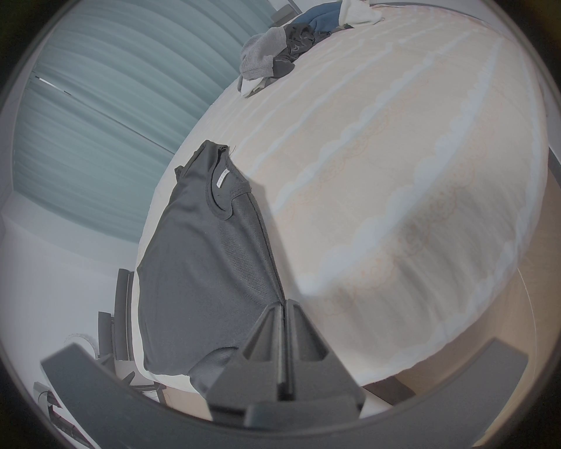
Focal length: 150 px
Input: Order the spot at pixel (177,205) and the spot at pixel (197,231) by distance to the camera: which is closest?
Output: spot at pixel (197,231)
Input: Give me the depth of the spot at pixel (184,280). In centimeters, please. Leave out the unit.
Output: 19.3
Input: Estimate how far from the lens the spot at pixel (338,121) is. In centimeters, please. Leave out the unit.
Output: 12.9
Input: Depth-wise, which is further back, the spot at pixel (155,153) or the spot at pixel (378,127)?
Output: spot at pixel (155,153)
Input: distance from the spot at pixel (261,97) to the spot at pixel (378,127)? In centimeters, please. Leave out the unit.
Output: 30.0
Input: Distance of the spot at pixel (261,97) from the lens? In centimeters, please. Leave out the unit.
Output: 27.9
